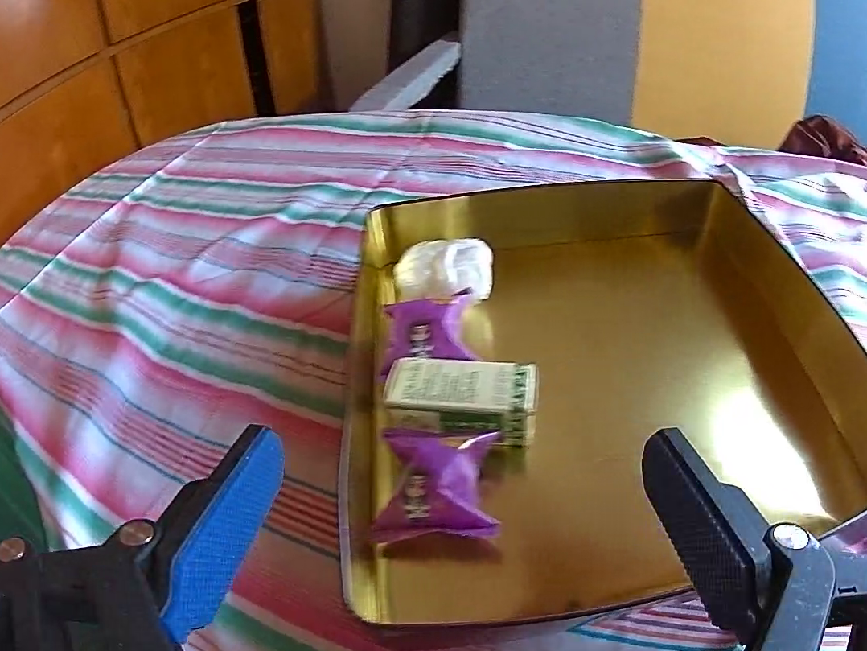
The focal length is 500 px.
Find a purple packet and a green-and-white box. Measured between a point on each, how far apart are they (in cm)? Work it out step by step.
Purple packet: at (435, 496), depth ~ 19.2 cm
Green-and-white box: at (454, 397), depth ~ 23.5 cm
Gap in the image plane ~ 3.4 cm
Depth gap = 23.5 - 19.2 = 4.3 cm
Distance = sqrt(gap in the image plane**2 + depth gap**2) = sqrt(3.4**2 + 4.3**2) = 5.5 cm
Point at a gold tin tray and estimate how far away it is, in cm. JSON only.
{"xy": [655, 306], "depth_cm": 32.2}
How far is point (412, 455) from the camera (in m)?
0.207
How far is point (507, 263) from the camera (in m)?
0.365
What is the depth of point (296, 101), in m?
1.207
